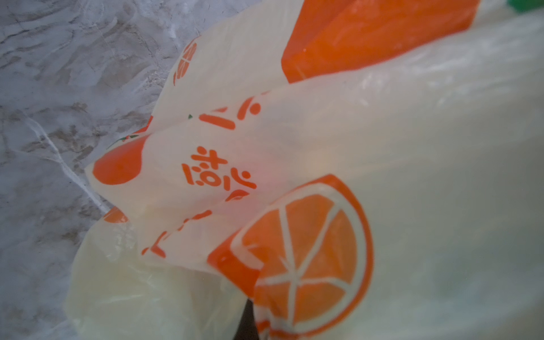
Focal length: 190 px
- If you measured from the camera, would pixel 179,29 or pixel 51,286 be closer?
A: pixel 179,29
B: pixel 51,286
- B
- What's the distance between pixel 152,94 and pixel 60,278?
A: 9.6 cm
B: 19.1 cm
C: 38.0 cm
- B
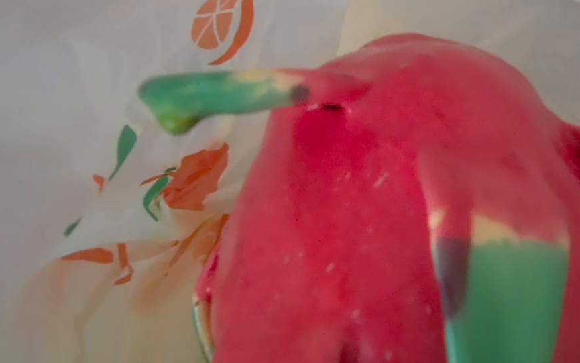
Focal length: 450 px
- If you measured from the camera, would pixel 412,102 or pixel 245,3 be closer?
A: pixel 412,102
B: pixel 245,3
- A
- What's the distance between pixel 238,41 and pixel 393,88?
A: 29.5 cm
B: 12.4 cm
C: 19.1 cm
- C
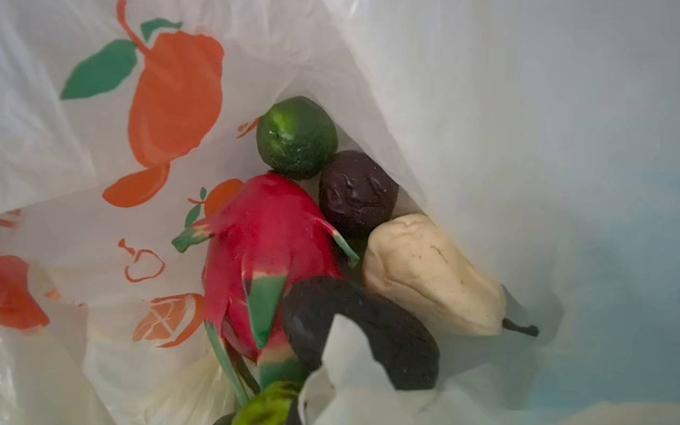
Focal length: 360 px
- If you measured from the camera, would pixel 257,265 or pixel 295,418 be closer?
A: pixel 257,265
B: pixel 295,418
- B
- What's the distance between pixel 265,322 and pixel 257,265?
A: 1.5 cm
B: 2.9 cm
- B
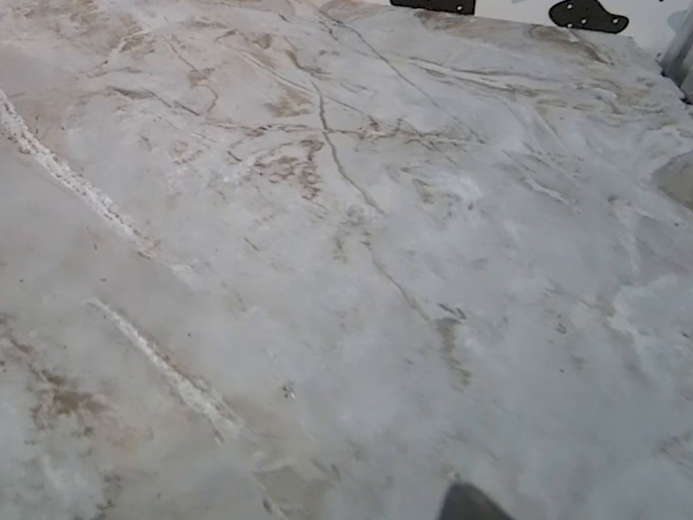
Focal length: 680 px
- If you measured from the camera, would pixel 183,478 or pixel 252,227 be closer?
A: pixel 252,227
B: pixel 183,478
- B
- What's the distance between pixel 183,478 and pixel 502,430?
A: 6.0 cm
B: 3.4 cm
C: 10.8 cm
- C
